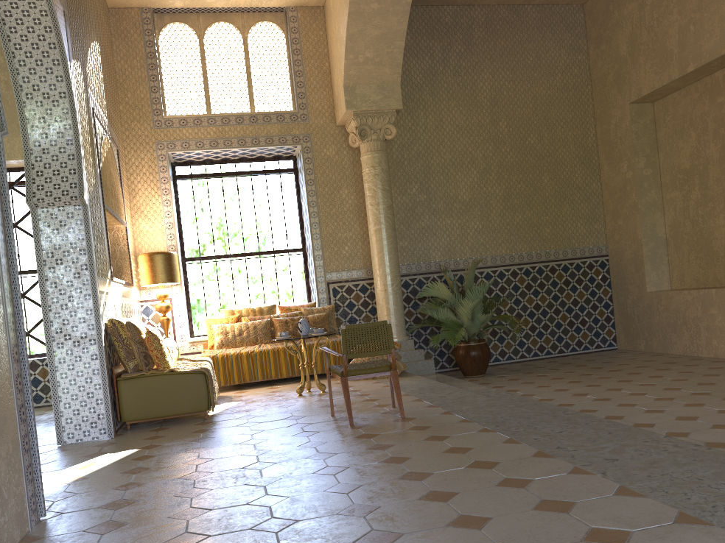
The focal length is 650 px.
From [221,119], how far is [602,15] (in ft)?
29.5

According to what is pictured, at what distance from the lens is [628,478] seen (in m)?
4.64

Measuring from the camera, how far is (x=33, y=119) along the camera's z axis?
8528mm

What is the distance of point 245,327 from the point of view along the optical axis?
13.1 metres

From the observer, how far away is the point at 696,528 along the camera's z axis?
3.61 metres

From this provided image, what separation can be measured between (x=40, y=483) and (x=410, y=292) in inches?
406

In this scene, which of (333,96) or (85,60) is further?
(333,96)

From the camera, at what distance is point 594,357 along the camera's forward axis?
14.6 metres

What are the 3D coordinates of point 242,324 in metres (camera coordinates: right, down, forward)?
(-2.45, 1.07, 13.20)

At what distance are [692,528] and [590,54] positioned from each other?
569 inches

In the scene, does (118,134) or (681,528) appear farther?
(118,134)

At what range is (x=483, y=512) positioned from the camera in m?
4.23

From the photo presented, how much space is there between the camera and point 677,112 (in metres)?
14.1

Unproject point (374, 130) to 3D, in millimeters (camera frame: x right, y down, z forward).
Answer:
(254, -2933, 13815)

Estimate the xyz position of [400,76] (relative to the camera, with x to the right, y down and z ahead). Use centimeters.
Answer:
(78, -401, 1368)

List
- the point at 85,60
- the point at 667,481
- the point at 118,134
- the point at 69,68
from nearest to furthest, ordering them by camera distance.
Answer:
1. the point at 667,481
2. the point at 69,68
3. the point at 85,60
4. the point at 118,134

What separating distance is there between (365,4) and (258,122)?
337cm

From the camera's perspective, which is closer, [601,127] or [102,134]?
[102,134]

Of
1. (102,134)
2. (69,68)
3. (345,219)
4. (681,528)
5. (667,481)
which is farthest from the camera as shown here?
(345,219)

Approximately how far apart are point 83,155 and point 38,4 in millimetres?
1882

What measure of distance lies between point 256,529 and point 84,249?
5.54 meters

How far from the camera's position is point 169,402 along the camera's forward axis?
9037mm

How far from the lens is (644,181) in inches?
576
